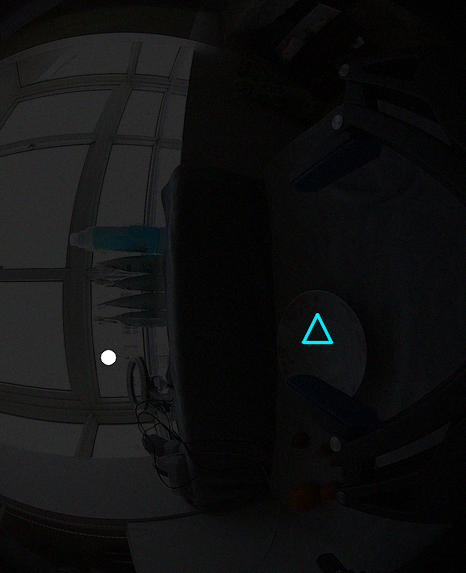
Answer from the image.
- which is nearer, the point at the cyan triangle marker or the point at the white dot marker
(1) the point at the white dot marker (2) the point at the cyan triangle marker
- 2
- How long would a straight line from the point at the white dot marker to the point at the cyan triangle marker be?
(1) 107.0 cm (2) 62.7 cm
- 1
